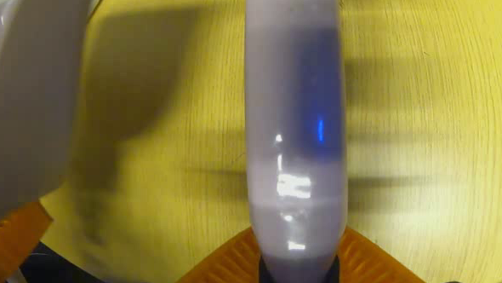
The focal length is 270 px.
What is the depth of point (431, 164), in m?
0.187
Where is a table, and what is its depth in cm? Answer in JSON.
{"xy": [469, 88], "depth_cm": 18.8}
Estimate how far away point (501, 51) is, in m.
0.184
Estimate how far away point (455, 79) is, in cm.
19.1
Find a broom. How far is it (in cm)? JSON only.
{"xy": [294, 105], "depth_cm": 9.8}
